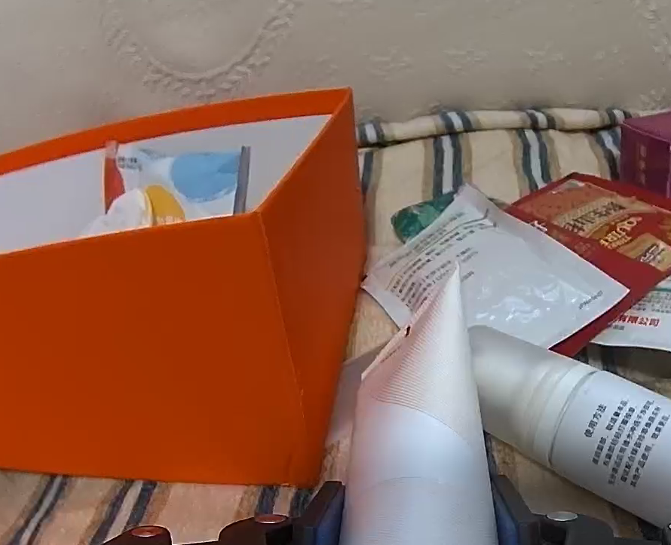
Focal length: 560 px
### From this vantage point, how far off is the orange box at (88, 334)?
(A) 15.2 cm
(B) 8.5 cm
A

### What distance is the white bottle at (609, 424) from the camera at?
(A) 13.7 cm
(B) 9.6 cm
A

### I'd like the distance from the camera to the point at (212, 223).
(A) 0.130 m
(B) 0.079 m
A

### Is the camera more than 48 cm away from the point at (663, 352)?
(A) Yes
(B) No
B

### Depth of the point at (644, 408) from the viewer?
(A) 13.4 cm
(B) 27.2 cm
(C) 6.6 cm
A

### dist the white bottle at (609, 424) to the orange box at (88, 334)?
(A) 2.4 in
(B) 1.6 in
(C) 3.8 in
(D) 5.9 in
D

